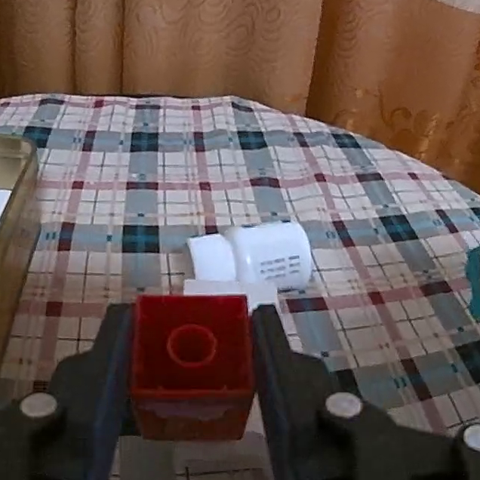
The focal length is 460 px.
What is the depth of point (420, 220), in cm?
28.4
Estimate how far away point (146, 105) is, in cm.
38.6
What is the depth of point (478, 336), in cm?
20.3
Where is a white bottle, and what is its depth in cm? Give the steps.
Pixel: (263, 253)
Edges: (191, 259), (310, 254)
Apparent span = √((310 − 191)² + (259 − 254)²) = 119 px
Physical span ≈ 5.6 cm
Distance from the camera = focal length × physical span / apparent span = 460 × 5.6 / 119 = 21.6 cm
